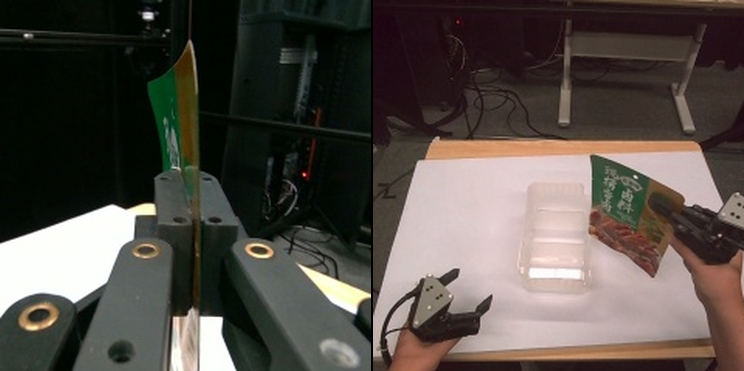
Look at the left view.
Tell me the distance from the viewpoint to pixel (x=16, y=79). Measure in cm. 112.8 centimetres.
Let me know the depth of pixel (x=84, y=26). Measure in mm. 1249 millimetres.
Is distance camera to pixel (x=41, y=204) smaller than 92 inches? Yes.
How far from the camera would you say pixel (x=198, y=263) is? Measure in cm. 8.0 centimetres.
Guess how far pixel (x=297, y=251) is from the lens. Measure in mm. 1750 millimetres.
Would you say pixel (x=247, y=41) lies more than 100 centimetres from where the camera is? Yes.
